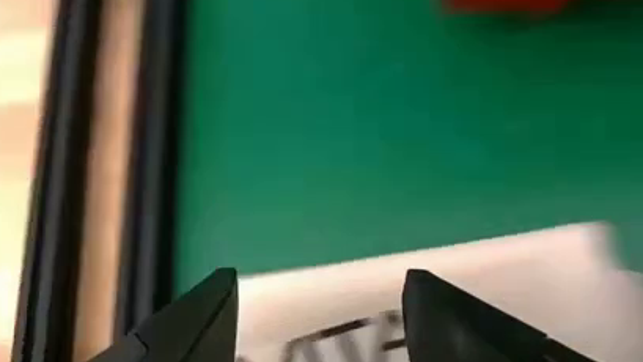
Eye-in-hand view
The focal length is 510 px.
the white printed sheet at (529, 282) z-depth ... 7.5 in
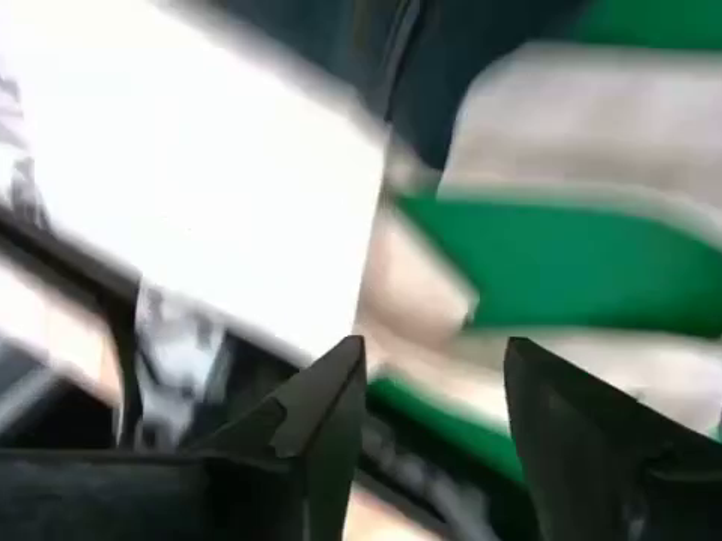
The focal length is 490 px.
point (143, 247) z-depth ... 9.4 in
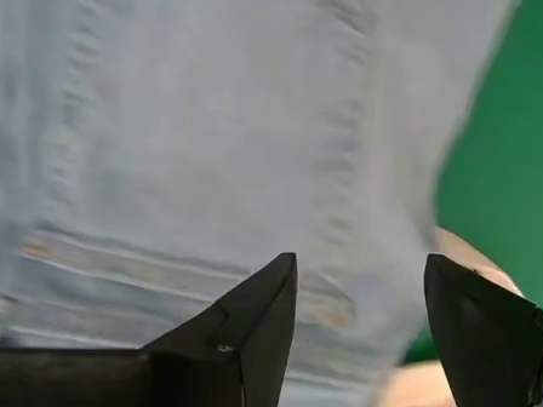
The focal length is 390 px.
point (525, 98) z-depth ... 8.4 in
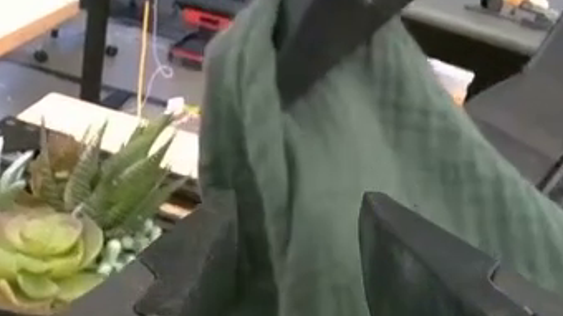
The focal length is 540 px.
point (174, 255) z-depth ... 3.0 in
